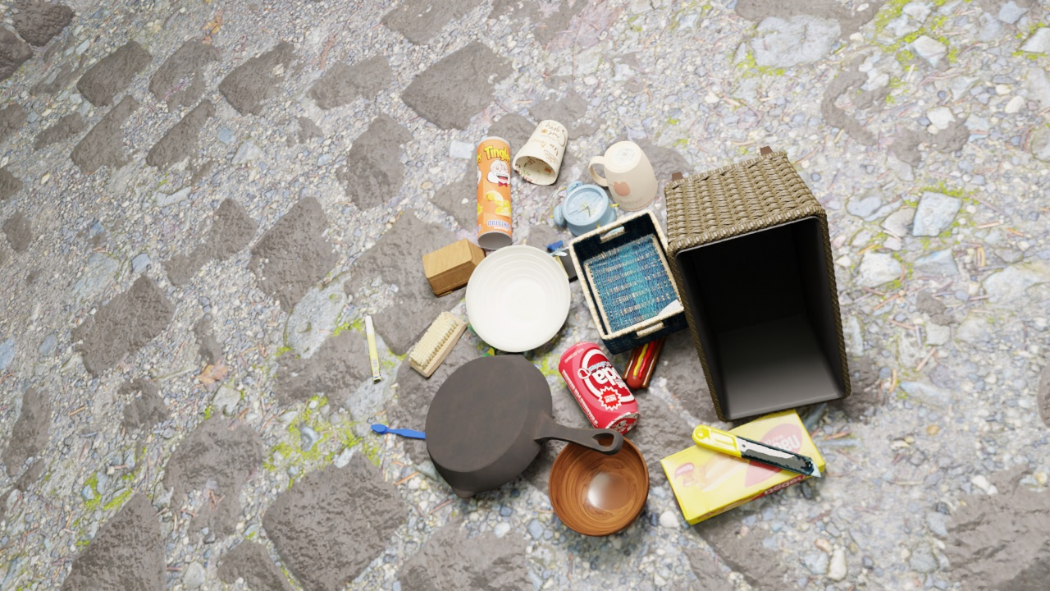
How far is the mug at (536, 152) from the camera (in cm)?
139.6
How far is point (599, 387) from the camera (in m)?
1.106
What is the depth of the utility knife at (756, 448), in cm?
100.9
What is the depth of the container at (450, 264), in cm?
134.5
